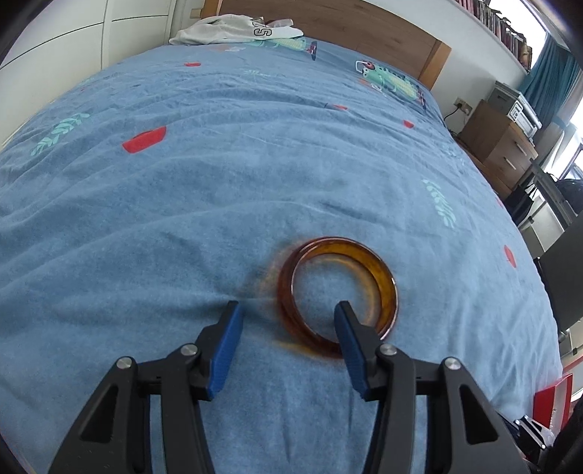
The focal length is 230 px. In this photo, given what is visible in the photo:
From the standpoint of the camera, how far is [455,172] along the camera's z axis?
15.00 inches

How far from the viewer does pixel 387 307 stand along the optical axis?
127 millimetres

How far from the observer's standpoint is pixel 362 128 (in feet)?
1.042

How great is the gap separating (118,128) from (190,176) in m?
0.133

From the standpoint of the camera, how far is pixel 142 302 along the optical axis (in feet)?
0.306

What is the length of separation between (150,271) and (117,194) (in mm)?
67

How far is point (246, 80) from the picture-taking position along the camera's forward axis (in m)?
0.331

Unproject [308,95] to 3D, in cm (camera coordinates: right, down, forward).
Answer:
(3.0, -24.9, 34.7)

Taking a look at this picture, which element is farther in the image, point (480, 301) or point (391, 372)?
point (480, 301)

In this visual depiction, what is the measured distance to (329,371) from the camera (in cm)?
10.0

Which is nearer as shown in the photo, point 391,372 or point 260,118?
point 391,372

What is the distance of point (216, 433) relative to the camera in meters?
0.069

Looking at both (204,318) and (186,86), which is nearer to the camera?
(204,318)

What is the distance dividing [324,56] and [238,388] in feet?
3.667

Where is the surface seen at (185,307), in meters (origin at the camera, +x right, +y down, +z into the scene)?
(-0.052, 0.034, 0.100)

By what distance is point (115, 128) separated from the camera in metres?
0.169

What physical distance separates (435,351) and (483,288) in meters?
0.129
